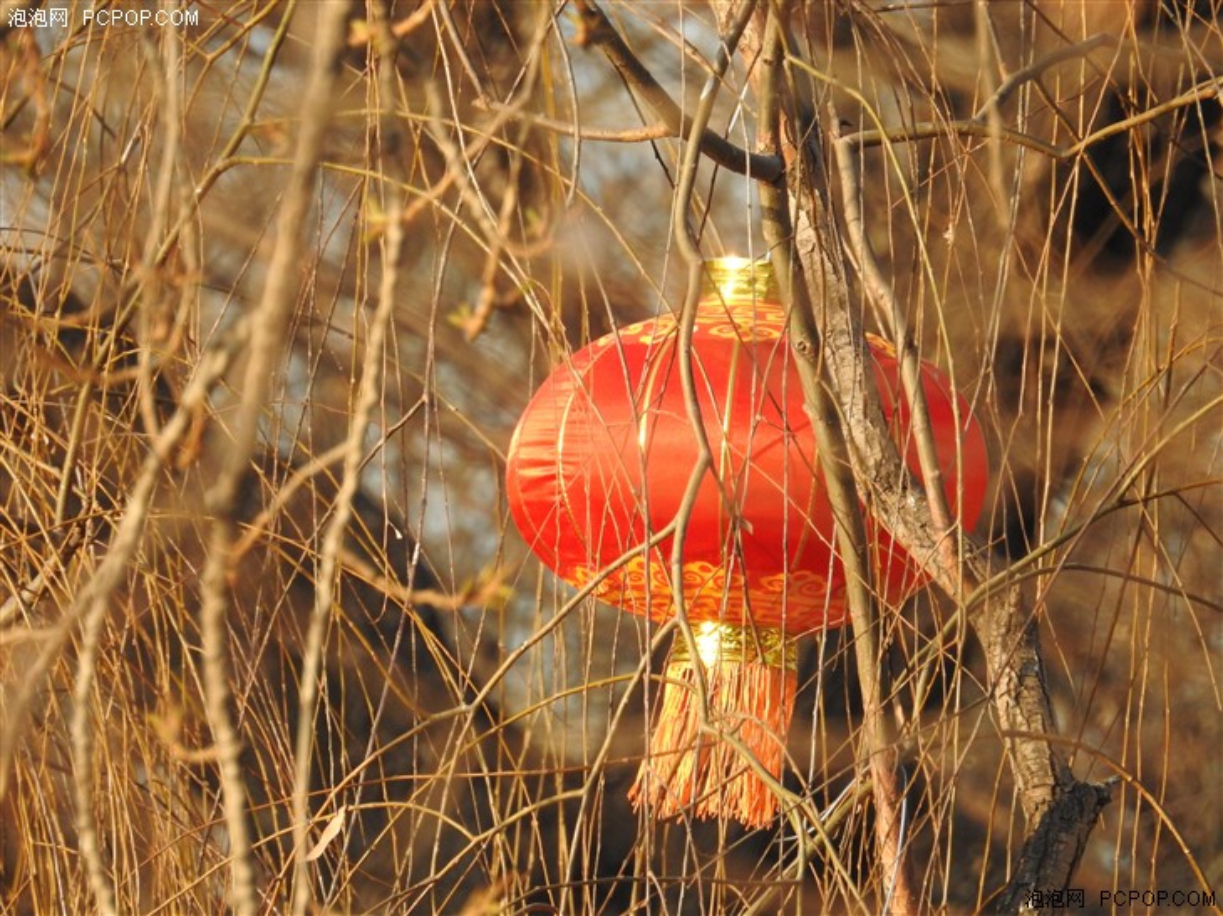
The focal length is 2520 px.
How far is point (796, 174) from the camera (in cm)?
180.1
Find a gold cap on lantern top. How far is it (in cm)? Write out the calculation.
Pixel: (741, 280)
Opposite edges: (704, 275), (776, 287)
Span in the image = sqrt((776 - 704)^2 + (287 - 275)^2) = 73 px
Physical span ≈ 6.0 cm
Distance = focal length * physical span / span in the image = 2520 * 6.0 / 73 = 207.1 cm
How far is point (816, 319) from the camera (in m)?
1.834
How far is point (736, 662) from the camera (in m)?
2.146
